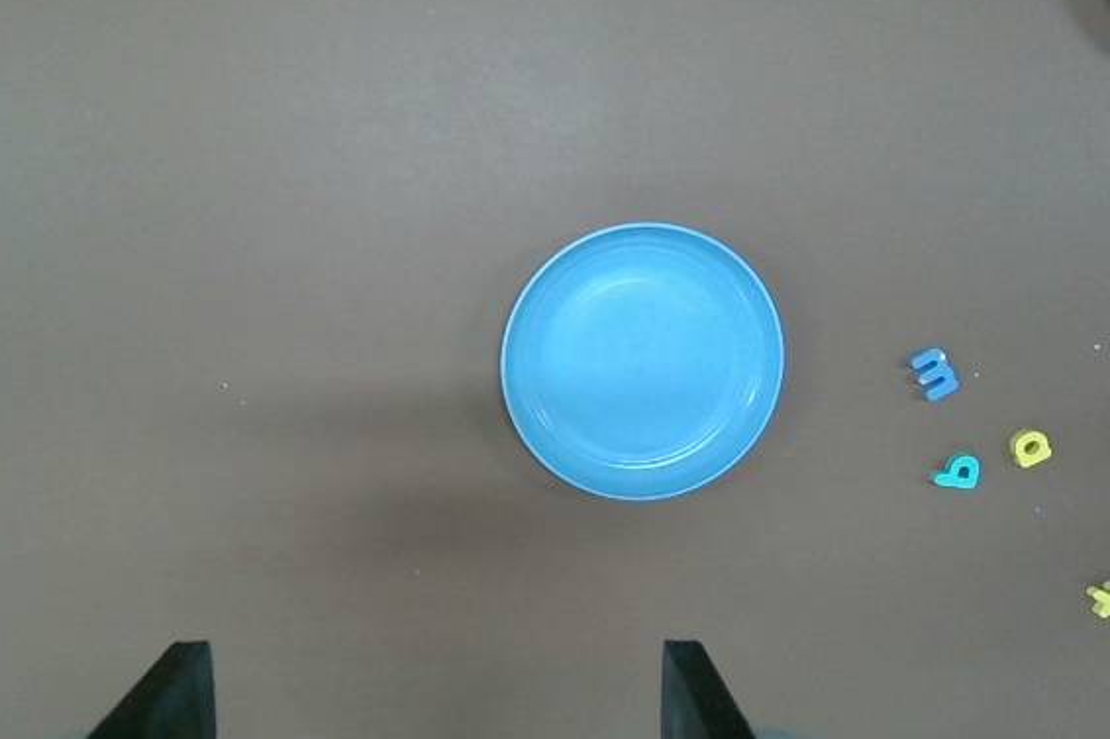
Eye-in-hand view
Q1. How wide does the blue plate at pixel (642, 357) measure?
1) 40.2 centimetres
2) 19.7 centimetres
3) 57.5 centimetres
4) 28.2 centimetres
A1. 2)

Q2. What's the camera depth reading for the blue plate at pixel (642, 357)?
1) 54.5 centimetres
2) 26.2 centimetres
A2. 1)

